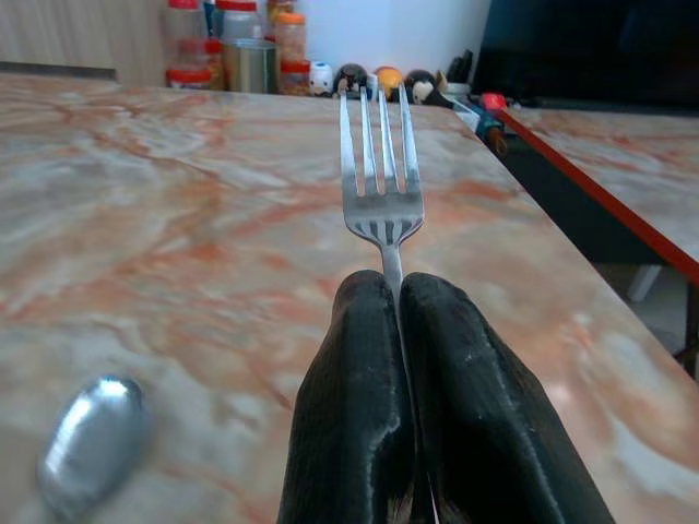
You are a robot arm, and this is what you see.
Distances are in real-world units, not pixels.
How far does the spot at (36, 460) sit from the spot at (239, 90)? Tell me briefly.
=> Best guess: 96.5cm.
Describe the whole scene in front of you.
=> My dark gripper fingers are holding a piece of cutlery upright over a table with a marbled pink, orange and white surface, and another shiny metal utensil lies at the lower left. At the far end of the table are clear containers with red and orange lids, a metal can and a few small figures. A large dark screen stands at the upper right, near another marbled surface with a red edge.
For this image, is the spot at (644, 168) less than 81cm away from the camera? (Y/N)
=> Y
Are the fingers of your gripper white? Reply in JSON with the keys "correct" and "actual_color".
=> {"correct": false, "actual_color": "black"}
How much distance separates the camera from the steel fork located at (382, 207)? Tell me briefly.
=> Roughly 12.8cm from the viewpoint.
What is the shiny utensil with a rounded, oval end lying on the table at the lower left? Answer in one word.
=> Spoon
